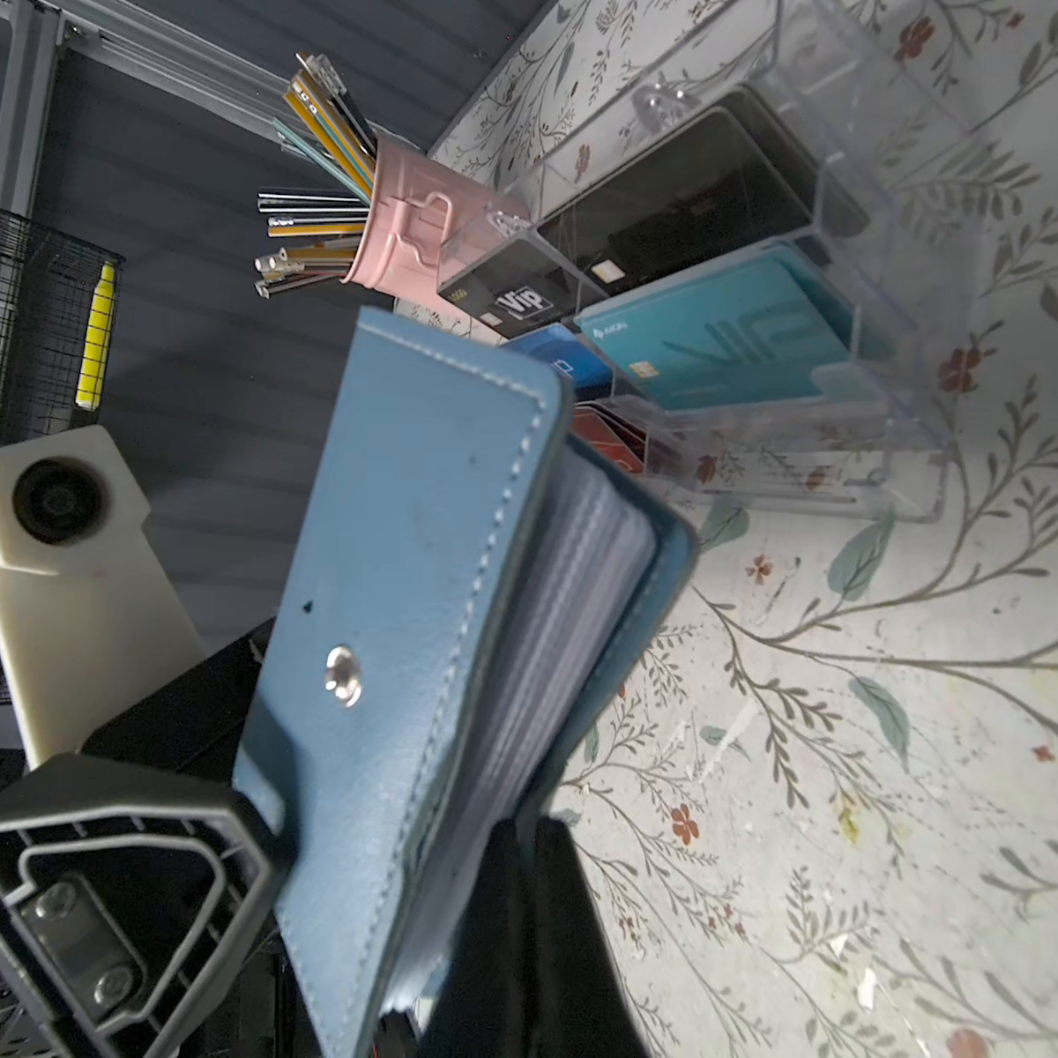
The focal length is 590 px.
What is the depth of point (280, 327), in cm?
71.1
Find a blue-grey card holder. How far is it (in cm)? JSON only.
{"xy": [443, 443], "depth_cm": 8.3}
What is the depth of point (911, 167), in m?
0.197
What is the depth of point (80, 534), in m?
0.161
